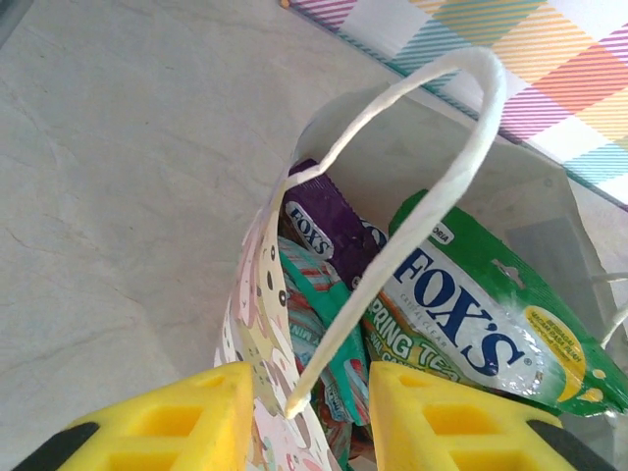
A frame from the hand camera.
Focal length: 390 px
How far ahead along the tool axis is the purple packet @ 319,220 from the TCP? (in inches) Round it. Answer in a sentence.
Along where the gripper points, the separation between its tips and the purple packet @ 319,220 is 6in.
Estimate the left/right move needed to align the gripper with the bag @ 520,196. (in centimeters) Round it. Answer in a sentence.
The sideways correction needed to align the end effector with the bag @ 520,196 is 13cm to the right.
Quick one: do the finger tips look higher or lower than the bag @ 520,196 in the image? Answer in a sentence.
In the image, the finger tips appear lower than the bag @ 520,196.
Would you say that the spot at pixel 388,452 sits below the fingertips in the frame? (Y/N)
Y.
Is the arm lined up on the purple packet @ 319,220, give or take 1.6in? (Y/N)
Y
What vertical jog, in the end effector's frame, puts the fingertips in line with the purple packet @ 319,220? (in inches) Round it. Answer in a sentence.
The TCP, moving up or down in gripper coordinates to center on the purple packet @ 319,220, needs to go 1in down.
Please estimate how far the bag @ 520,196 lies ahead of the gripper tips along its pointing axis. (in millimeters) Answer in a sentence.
In the gripper's forward direction, the gap from the tips to the bag @ 520,196 measures 150mm.
